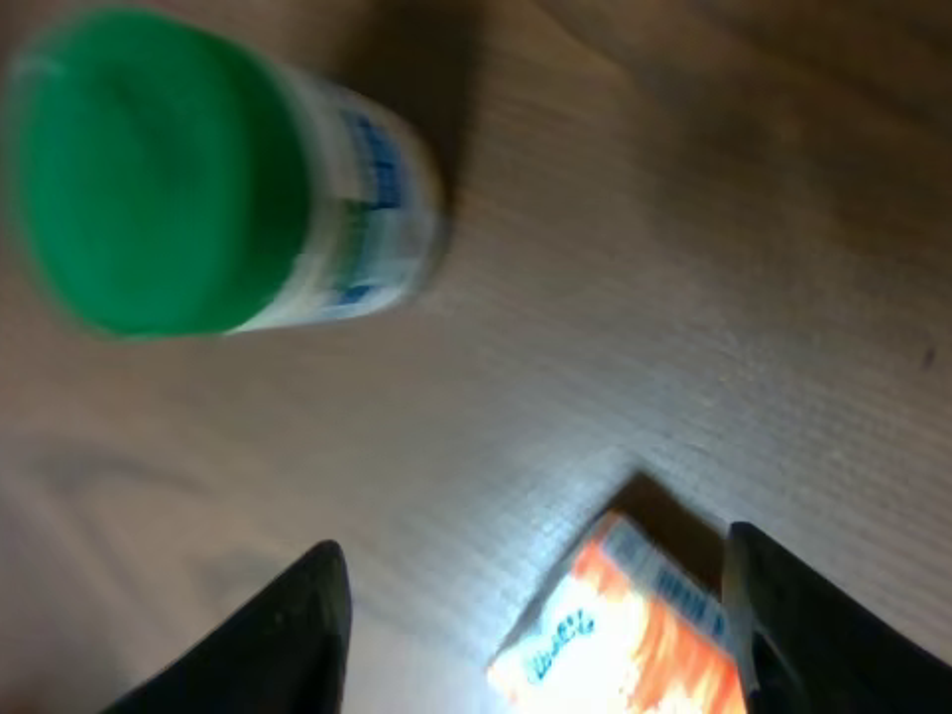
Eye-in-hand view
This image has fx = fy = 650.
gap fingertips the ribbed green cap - 10cm
